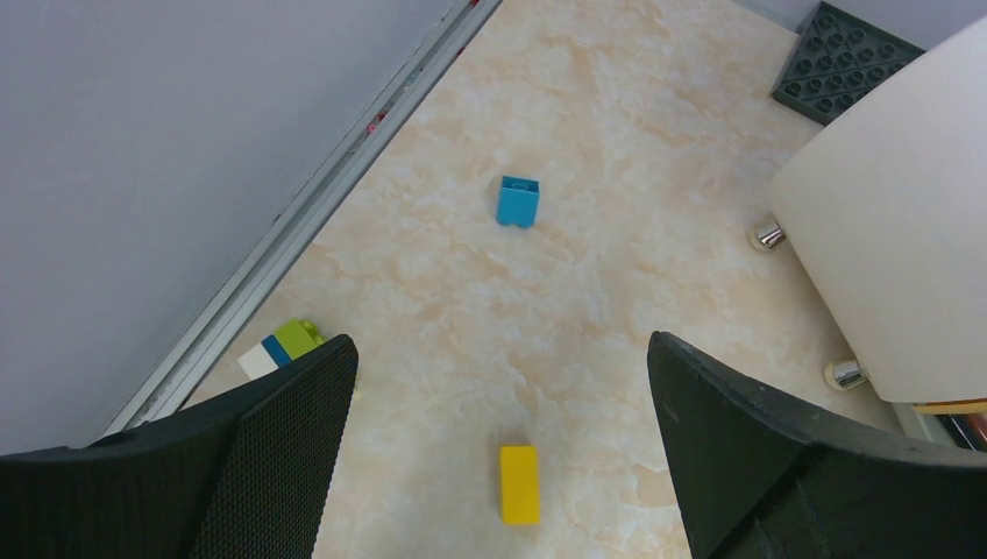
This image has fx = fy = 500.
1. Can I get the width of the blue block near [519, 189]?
3.0 cm
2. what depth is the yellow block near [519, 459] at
34.4 cm
